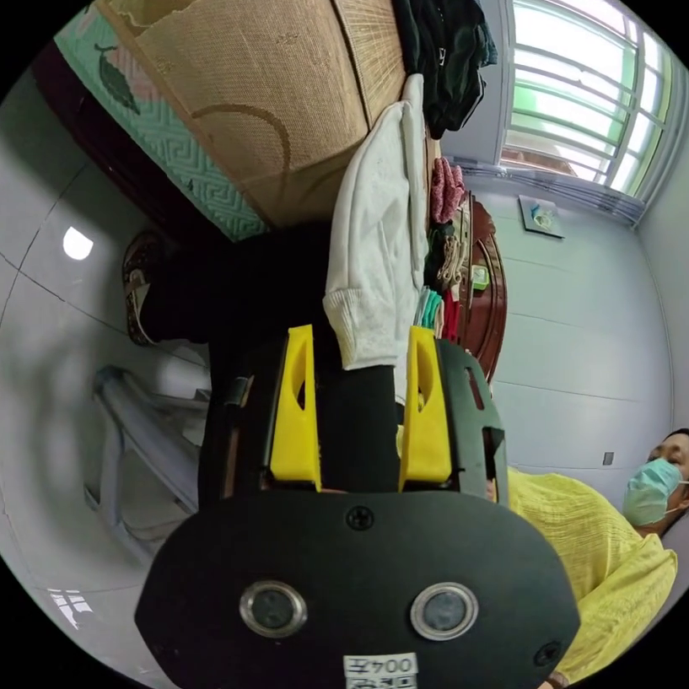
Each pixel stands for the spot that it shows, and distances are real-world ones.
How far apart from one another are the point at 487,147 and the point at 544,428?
9.969ft

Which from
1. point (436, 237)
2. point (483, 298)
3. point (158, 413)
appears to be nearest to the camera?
point (158, 413)

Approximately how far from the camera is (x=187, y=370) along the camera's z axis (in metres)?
0.775

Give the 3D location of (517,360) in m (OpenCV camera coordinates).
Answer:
(1.514, 0.155, 1.748)

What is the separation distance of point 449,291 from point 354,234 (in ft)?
4.344

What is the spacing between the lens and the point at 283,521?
4.7 cm

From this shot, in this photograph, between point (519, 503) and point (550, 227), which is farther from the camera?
point (550, 227)

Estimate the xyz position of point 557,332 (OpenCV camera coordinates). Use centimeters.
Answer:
(196.6, -8.8, 164.5)

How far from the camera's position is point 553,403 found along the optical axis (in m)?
1.521

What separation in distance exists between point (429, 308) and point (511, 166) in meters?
2.558

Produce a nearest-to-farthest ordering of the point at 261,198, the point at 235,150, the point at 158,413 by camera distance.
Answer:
the point at 235,150 < the point at 261,198 < the point at 158,413

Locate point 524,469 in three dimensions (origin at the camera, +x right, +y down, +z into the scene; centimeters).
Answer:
(148.0, 106.5, 146.4)

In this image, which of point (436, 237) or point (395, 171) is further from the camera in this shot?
point (436, 237)

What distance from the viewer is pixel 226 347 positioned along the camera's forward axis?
0.347 meters

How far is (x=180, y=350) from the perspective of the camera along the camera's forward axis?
2.472 ft

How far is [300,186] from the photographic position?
288 millimetres

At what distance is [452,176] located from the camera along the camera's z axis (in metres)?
1.217

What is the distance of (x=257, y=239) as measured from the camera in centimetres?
37.9

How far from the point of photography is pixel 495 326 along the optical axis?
6.133 ft

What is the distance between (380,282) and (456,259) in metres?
1.285

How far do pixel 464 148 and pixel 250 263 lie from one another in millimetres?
3099

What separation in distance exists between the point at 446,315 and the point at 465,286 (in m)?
0.754

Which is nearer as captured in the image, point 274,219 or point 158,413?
point 274,219
